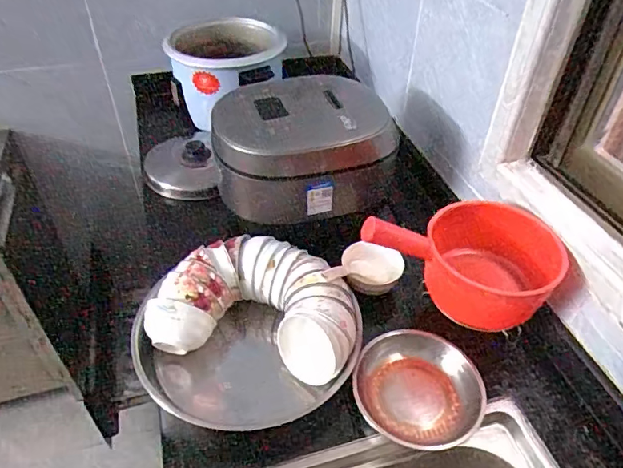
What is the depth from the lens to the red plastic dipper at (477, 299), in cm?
71.5
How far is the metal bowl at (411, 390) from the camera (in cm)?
68.8
